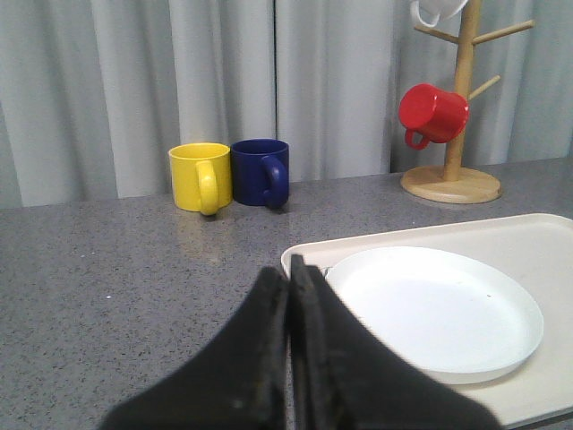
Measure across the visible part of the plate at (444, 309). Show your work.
Physical size ≈ 18.1 cm
Edge pixels: (355, 254), (524, 360)
Apparent size = √((524 − 355)² + (360 − 254)²) = 199 px
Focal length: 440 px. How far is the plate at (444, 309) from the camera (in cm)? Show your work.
Distance = focal length × physical size / apparent size = 440 × 18.1 / 199 = 40.0 cm
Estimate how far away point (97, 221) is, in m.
0.604
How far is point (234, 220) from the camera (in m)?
0.601
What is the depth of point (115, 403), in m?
0.317
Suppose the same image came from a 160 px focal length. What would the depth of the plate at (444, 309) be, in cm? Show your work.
Distance = focal length × physical size / apparent size = 160 × 18.1 / 199 = 14.6 cm
